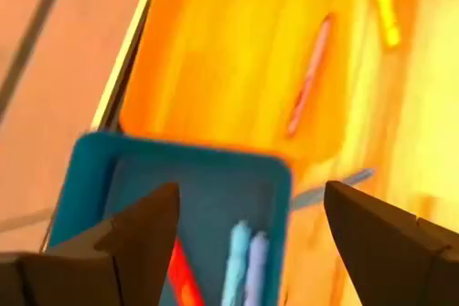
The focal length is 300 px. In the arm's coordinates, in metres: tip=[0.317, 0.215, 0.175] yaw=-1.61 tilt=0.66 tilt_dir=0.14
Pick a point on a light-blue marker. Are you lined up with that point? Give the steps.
Light-blue marker: pixel (240, 230)
Where the gripper would land if it went straight down: (265, 220)
Gap right in the picture ≈ -0.024 m
Gap up in the picture ≈ -0.010 m
Picture right, in the arm's axes = (cos(yaw), sin(yaw)) = (cos(-1.61), sin(-1.61)) = (-0.039, -0.999)
Picture up, in the arm's axes = (-sin(yaw), cos(yaw)) = (0.999, -0.039)
Move = gap right × picture right + gap up × picture up = -0.024 × (-0.039, -0.999) + (-0.010) × (0.999, -0.039) = (-0.009, 0.024) m
Goal = tip + move = (0.317, 0.215) + (-0.009, 0.024) = (0.308, 0.239) m
Distance to move = √((-0.009)² + 0.024²) = 0.026 m
Lined up (within 0.02 m)? 0.026 ≥ 0.02, so no
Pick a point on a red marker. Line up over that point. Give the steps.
Red marker: pixel (184, 284)
Where the gripper would land if it went straight down: (265, 220)
Gap right in the picture ≈ -0.074 m
Gap up in the picture ≈ -0.056 m
Picture right, in the arm's axes = (cos(yaw), sin(yaw)) = (cos(-1.61), sin(-1.61)) = (-0.039, -0.999)
Picture up, in the arm's axes = (-sin(yaw), cos(yaw)) = (0.999, -0.039)
Move = gap right × picture right + gap up × picture up = -0.074 × (-0.039, -0.999) + (-0.056) × (0.999, -0.039) = (-0.053, 0.076) m
Goal = tip + move = (0.317, 0.215) + (-0.053, 0.076) = (0.264, 0.291) m
Distance to move = √((-0.053)² + 0.076²) = 0.093 m
Already lined up (within 0.02 m)? 0.093 ≥ 0.02, so no
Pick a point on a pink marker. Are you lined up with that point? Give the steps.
Pink marker: pixel (326, 25)
Where the gripper would land if it went straight down: (265, 220)
Gap right in the picture ≈ 0.075 m
Gap up in the picture ≈ 0.207 m
Picture right, in the arm's axes = (cos(yaw), sin(yaw)) = (cos(-1.61), sin(-1.61)) = (-0.039, -0.999)
Picture up, in the arm's axes = (-sin(yaw), cos(yaw)) = (0.999, -0.039)
Move = gap right × picture right + gap up × picture up = 0.075 × (-0.039, -0.999) + 0.207 × (0.999, -0.039) = (0.204, -0.083) m
Goal = tip + move = (0.317, 0.215) + (0.204, -0.083) = (0.521, 0.132) m
Distance to move = √(0.204² + (-0.083)²) = 0.220 m
Lined up (within 0.02 m)? 0.220 ≥ 0.02, so no
